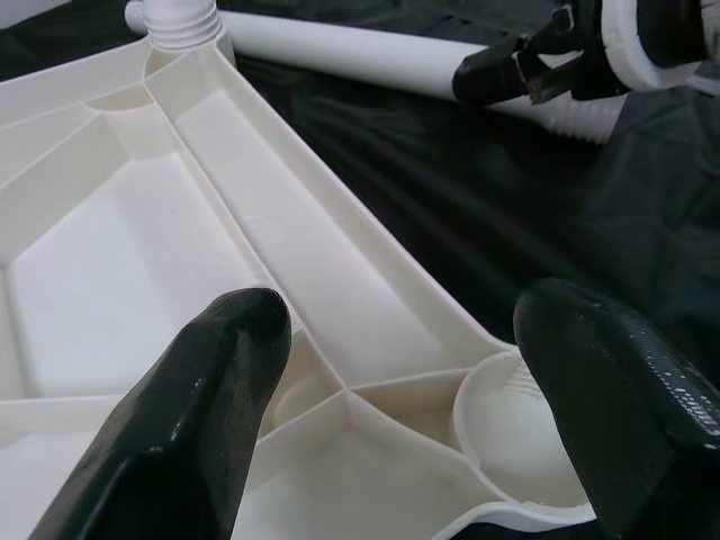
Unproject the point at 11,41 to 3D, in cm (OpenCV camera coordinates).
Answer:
(-28.7, -18.8, 36.8)

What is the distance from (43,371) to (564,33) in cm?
26.2

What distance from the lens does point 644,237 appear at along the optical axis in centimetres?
23.3

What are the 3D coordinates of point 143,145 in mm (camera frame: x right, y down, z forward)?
(-132, -75, 269)

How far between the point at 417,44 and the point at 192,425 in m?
0.30

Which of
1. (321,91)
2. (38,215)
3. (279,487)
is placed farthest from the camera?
(321,91)

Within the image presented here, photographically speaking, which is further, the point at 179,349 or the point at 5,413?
the point at 5,413

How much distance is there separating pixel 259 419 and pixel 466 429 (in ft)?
0.28

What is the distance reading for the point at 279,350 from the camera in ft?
0.32

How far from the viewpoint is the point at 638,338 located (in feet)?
0.22

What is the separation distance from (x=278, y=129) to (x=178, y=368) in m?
0.21

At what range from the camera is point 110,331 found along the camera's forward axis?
0.20 meters

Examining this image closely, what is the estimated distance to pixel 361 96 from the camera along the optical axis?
31.5 cm

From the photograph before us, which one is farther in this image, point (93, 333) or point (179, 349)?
point (93, 333)

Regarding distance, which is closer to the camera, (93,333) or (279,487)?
(279,487)

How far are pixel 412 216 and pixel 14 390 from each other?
191 millimetres

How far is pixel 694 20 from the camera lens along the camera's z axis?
16.1 cm

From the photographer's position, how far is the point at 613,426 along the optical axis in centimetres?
6.8

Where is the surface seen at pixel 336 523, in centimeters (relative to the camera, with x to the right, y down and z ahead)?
(-0.8, 7.7, 13.9)

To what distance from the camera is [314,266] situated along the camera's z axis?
216 millimetres

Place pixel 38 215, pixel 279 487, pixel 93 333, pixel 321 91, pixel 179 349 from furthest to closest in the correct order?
1. pixel 321 91
2. pixel 38 215
3. pixel 93 333
4. pixel 279 487
5. pixel 179 349

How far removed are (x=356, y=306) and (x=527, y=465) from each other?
91 millimetres

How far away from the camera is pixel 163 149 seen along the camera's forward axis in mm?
271
